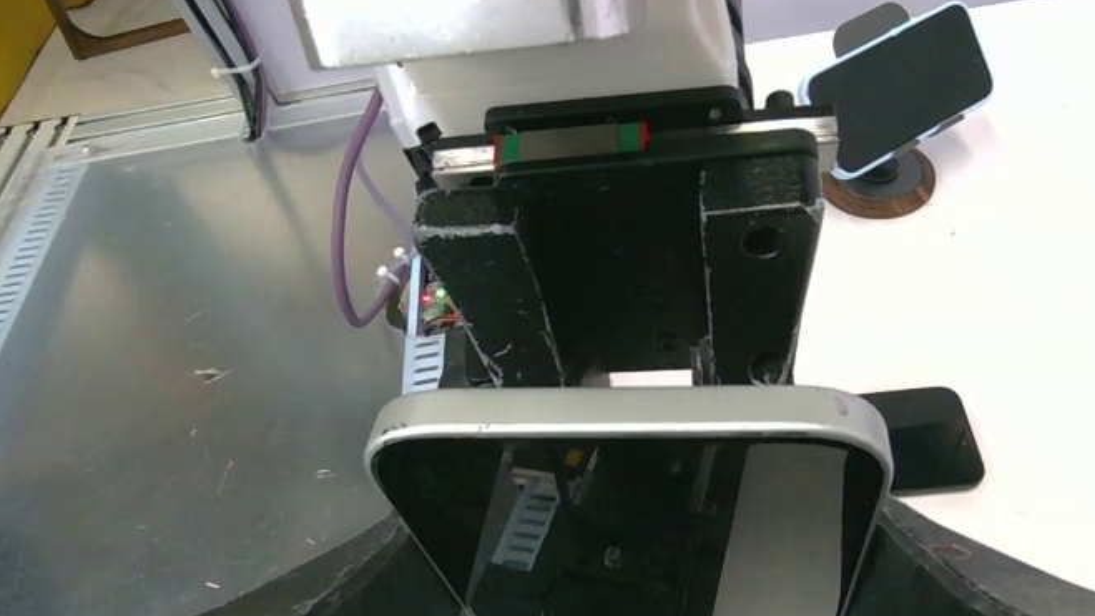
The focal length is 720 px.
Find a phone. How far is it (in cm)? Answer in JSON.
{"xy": [911, 80], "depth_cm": 50.5}
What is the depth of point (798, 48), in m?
0.711
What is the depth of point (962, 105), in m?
0.521
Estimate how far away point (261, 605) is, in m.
0.085
